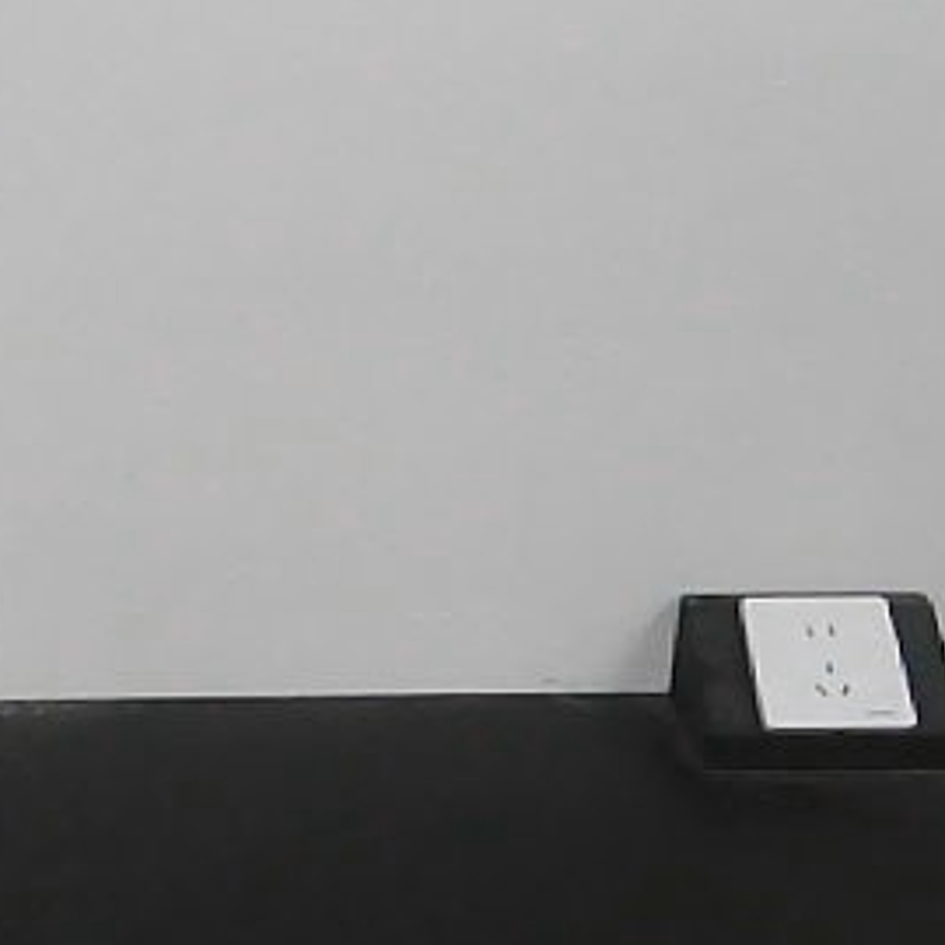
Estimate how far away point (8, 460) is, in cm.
98.9
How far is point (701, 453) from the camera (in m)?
0.99
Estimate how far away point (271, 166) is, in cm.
92.1
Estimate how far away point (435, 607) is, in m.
1.03
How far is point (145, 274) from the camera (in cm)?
94.3
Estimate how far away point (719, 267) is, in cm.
94.4
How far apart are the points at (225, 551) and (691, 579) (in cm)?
27.6
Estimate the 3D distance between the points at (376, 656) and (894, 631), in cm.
30.3
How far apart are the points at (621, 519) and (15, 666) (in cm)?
37.3
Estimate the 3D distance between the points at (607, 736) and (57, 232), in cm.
42.9
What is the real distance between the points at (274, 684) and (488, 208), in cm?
31.5
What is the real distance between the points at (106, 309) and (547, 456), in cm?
26.5
